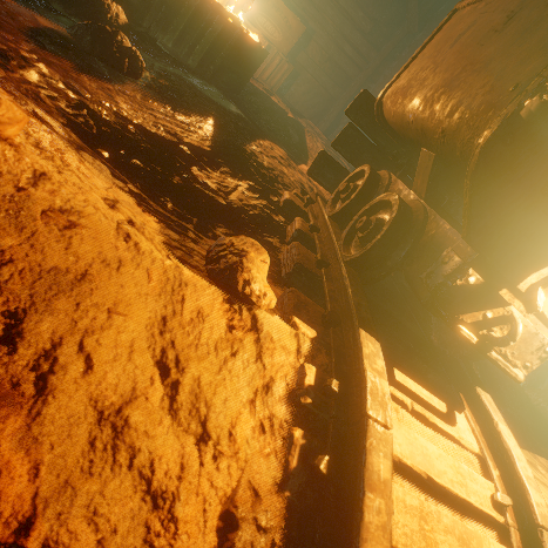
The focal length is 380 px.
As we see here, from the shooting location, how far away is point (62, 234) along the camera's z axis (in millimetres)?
774

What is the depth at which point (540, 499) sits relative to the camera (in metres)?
1.14

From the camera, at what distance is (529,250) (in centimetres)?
107

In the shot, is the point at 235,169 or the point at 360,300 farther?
the point at 235,169

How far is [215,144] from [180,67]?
1.41m

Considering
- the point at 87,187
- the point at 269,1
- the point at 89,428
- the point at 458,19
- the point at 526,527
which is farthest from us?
the point at 269,1

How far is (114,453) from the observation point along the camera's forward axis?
624mm

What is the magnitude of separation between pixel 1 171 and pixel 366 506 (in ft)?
3.10

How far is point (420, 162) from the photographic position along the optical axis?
1.66 meters

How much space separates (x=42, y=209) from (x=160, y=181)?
82 cm

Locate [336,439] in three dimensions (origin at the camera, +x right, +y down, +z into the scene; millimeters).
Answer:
(147, 378, 879)

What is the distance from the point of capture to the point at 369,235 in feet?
4.79

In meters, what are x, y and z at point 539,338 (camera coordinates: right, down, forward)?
(0.89, 0.21, 1.19)

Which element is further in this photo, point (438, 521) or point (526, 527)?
point (526, 527)

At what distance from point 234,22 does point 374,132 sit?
1.96 metres

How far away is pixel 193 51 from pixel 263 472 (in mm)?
3620

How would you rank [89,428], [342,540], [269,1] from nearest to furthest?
[89,428], [342,540], [269,1]

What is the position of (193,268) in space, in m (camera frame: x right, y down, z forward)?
(-0.20, -0.02, 0.98)

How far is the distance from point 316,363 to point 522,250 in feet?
2.34

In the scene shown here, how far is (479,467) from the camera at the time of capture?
49.8 inches

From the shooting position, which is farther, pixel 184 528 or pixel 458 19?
pixel 458 19

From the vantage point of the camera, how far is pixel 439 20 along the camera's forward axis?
6.95m

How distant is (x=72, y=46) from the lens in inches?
74.6
